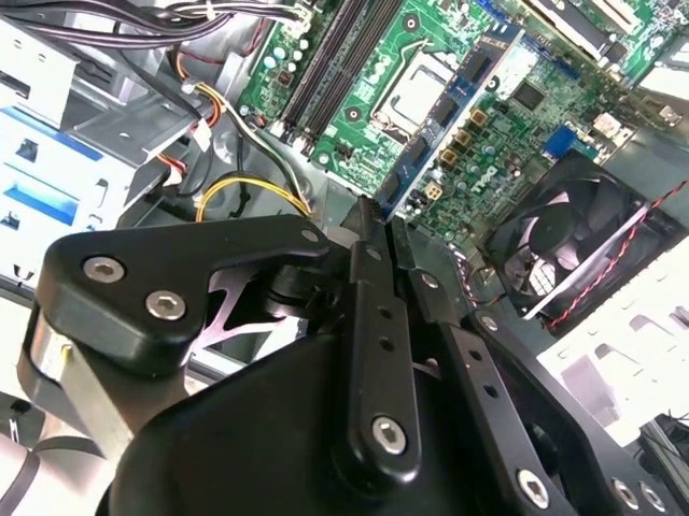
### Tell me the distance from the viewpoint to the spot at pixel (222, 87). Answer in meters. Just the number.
0.327

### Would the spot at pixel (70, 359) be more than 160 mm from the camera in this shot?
no

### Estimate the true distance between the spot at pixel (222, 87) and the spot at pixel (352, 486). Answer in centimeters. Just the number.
32.6

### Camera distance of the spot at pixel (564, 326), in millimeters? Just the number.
245

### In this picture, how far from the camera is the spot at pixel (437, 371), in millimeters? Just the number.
94

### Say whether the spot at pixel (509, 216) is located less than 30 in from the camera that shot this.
yes

